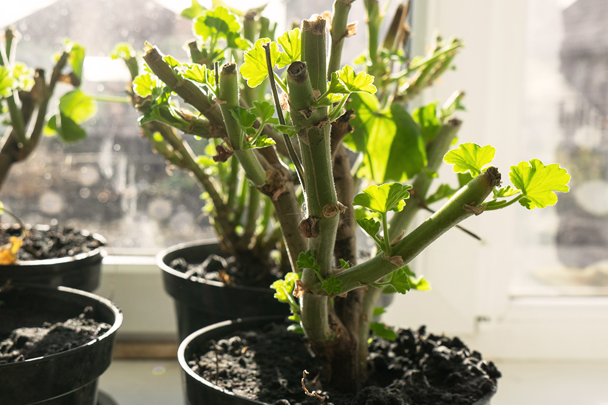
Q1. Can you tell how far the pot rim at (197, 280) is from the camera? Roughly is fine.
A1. Relative to the camera, the pot rim at (197, 280) sits at a depth of 0.59 meters.

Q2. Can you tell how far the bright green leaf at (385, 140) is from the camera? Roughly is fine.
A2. Relative to the camera, the bright green leaf at (385, 140) sits at a depth of 0.52 meters.

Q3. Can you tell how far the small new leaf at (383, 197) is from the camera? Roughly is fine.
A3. Relative to the camera, the small new leaf at (383, 197) sits at a depth of 0.40 meters.

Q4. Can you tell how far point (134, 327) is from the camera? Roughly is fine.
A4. Relative to the camera, point (134, 327) sits at a depth of 0.74 meters.

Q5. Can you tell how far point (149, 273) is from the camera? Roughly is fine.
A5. Relative to the camera, point (149, 273) sits at a depth of 0.75 meters.

